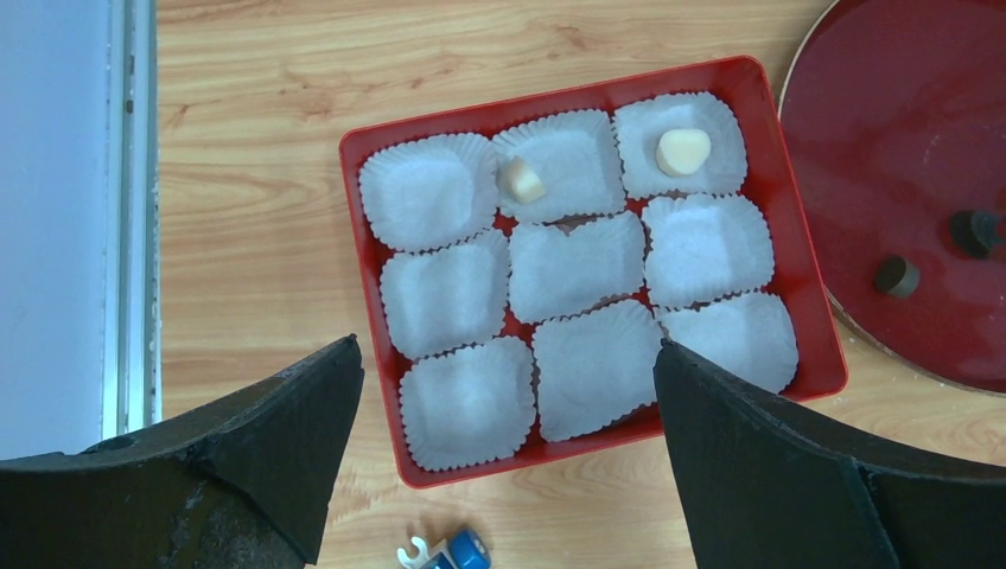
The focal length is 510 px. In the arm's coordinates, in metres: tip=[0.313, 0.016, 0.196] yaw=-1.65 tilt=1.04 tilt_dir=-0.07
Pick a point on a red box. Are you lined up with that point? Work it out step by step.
Red box: pixel (731, 77)
Going straight down, the gripper lands at: (508, 358)
Gap right in the image ≈ 0.135 m
Gap up in the image ≈ 0.173 m
Image right, in the arm's axes = (cos(yaw), sin(yaw)) = (cos(-1.65), sin(-1.65)) = (-0.079, -0.997)
Image up, in the arm's axes = (-sin(yaw), cos(yaw)) = (0.997, -0.079)
Move = gap right × image right + gap up × image up = 0.135 × (-0.079, -0.997) + 0.173 × (0.997, -0.079) = (0.162, -0.148) m
New position = tip + move = (0.313, 0.016) + (0.162, -0.148) = (0.475, -0.132) m
Length of the move = √(0.162² + (-0.148)²) = 0.219 m
Lined up (within 0.02 m)? 0.219 ≥ 0.02, so no
